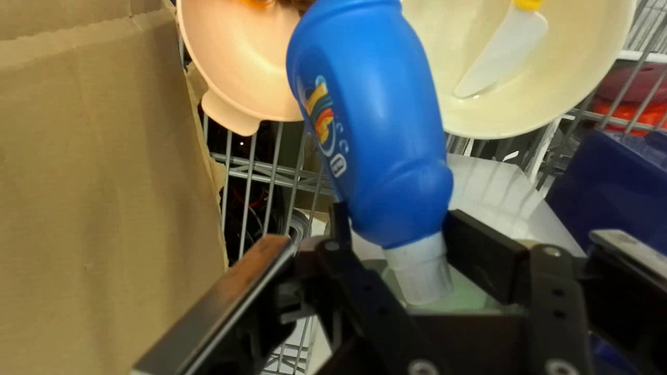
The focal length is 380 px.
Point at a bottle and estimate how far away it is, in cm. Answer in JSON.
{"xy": [360, 78], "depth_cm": 14.2}
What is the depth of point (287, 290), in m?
0.114
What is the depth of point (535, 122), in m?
0.230
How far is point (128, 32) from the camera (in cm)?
21.6
